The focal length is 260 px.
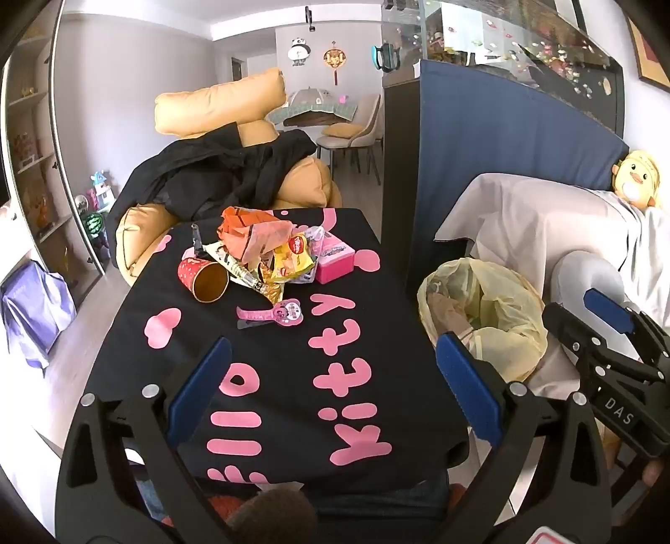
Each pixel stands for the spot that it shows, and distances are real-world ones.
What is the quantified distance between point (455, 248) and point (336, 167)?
2.61 meters

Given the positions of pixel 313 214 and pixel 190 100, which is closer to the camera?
pixel 313 214

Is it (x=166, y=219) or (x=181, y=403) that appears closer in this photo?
(x=181, y=403)

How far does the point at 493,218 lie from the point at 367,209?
159.4 centimetres

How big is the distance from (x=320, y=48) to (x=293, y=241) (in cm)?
447.1

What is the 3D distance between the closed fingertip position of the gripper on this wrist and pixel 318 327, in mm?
240

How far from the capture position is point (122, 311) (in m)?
0.36

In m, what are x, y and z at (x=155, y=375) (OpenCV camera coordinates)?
(-0.244, 0.149, 0.272)

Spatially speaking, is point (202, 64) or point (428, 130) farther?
point (202, 64)

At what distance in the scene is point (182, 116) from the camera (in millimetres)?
869

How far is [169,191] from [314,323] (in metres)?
0.62

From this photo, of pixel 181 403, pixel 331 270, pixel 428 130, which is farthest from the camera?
pixel 428 130

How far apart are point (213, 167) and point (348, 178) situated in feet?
6.82

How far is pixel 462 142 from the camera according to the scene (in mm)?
506

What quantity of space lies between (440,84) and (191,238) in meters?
0.69

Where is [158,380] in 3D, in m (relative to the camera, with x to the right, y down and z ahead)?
(-0.237, 0.154, 0.267)

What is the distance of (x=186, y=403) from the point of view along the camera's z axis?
6.5 cm

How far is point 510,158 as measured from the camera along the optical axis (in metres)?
0.52

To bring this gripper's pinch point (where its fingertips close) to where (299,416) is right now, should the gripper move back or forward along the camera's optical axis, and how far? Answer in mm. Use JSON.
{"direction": "forward", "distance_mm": 119}

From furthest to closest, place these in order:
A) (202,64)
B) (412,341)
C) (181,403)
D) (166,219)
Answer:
(202,64) > (166,219) > (412,341) > (181,403)

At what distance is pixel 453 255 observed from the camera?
69.7cm

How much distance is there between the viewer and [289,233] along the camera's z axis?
420 mm

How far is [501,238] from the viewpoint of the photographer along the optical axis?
1.438ft

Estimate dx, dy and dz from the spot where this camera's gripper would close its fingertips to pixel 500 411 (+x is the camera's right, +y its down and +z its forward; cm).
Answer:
(5.2, 0.9, -7.4)

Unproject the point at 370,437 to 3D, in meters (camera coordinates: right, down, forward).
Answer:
(0.041, 0.181, 0.228)

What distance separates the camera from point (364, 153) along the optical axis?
2.75 m

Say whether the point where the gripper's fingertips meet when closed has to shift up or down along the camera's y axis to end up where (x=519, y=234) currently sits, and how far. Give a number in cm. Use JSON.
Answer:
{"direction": "up", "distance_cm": 9.7}
